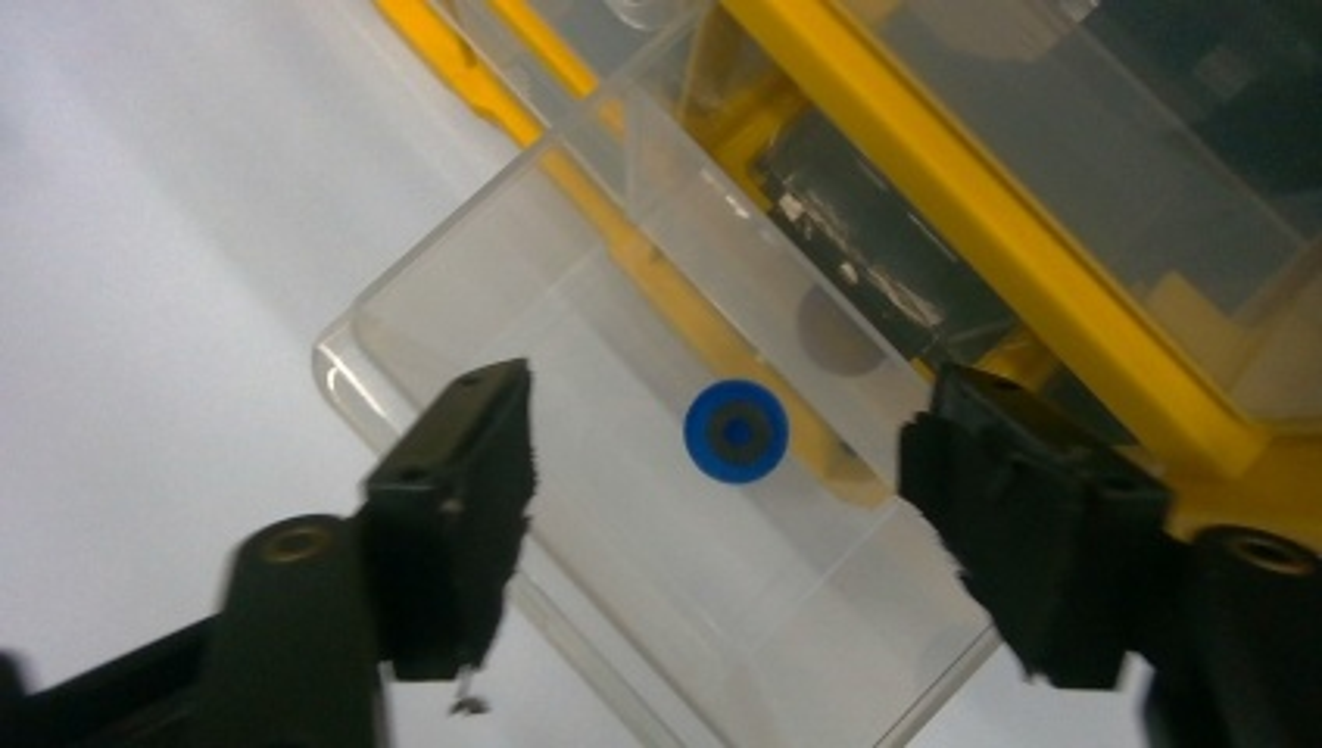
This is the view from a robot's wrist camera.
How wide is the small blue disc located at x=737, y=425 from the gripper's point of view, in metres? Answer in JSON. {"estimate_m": 0.029}
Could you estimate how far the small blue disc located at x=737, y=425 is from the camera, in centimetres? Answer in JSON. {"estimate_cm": 19.0}
